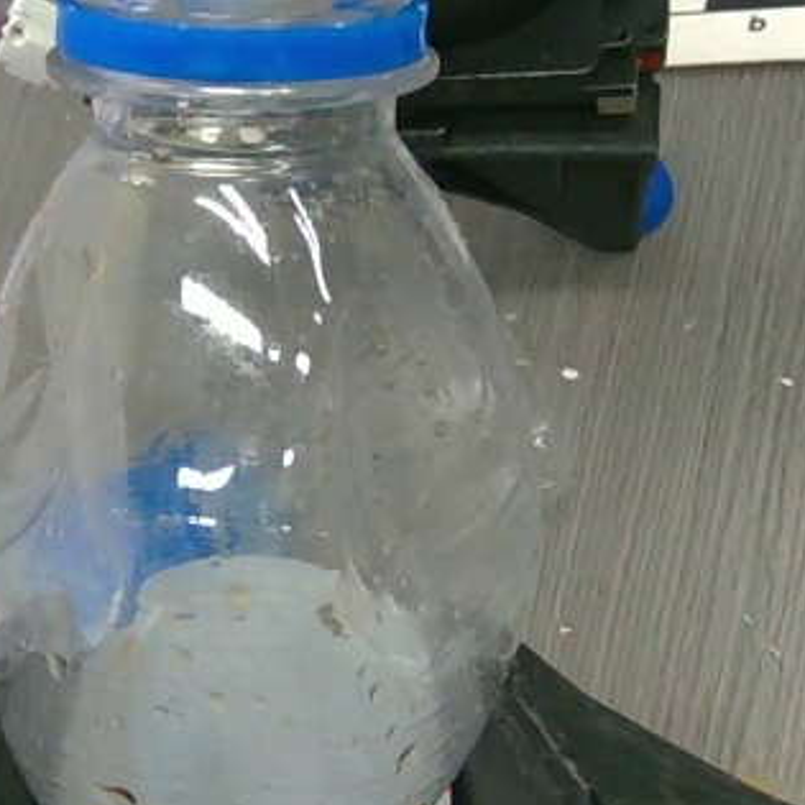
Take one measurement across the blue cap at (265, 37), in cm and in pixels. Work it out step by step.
Real size ≈ 2.8 cm
Opposite edges: (57, 36), (425, 39)
Apparent size = √((425 - 57)² + (39 - 36)²) = 368 px
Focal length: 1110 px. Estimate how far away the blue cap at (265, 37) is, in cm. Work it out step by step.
Depth = focal length · real size / apparent size = 1110 · 2.8 / 368 = 8.4 cm
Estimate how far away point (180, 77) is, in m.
0.080
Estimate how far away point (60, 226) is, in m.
0.089
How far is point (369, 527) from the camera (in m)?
0.089
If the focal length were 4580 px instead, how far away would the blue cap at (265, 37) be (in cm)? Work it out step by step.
Depth = focal length · real size / apparent size = 4580 · 2.8 / 368 = 34.8 cm
